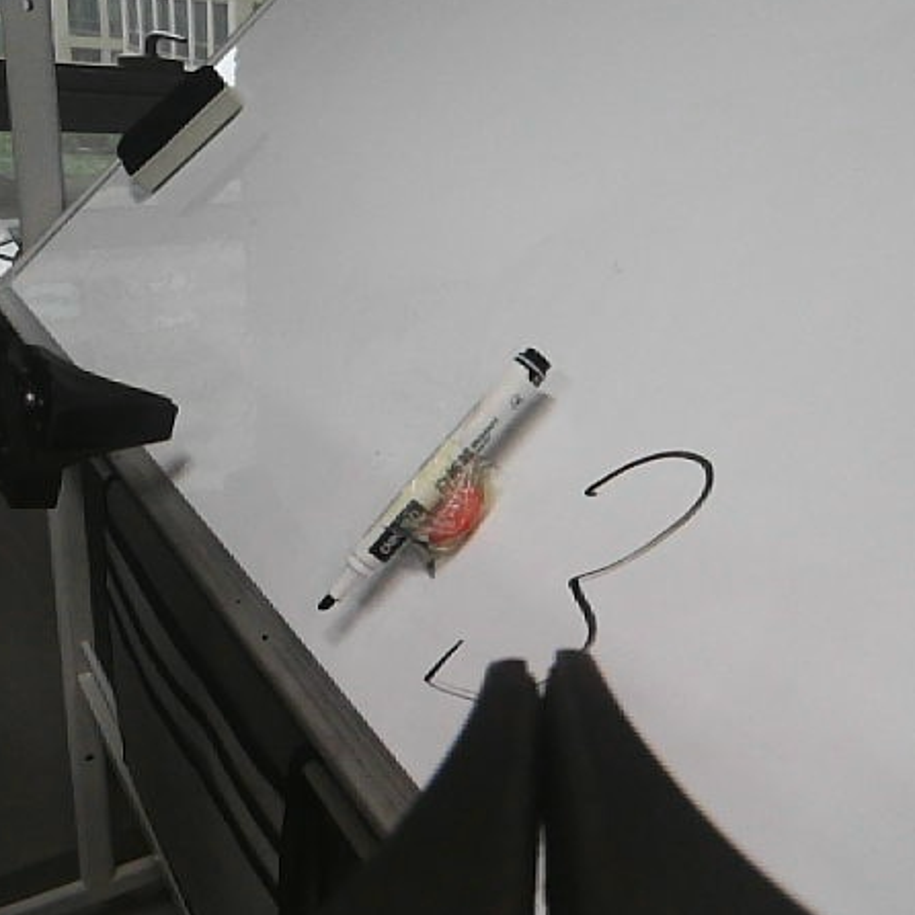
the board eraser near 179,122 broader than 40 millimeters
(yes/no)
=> Yes.
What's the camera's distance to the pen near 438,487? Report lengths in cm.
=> ~40.5 centimeters.
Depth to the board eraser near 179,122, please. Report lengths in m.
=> ~0.808 meters.
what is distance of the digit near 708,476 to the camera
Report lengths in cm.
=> ~36.1 centimeters.
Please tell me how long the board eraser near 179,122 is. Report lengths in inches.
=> ~4.2 inches.
